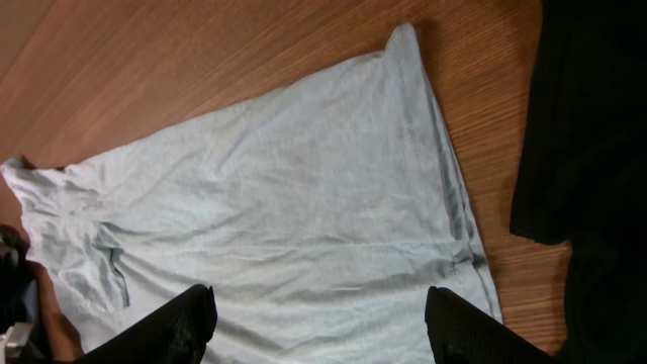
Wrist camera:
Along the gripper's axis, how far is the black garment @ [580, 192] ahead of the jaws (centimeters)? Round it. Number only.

11

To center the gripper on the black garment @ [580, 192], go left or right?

right

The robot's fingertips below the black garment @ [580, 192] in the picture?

yes

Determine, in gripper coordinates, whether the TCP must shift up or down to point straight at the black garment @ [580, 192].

down

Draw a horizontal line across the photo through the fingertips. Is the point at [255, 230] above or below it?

above

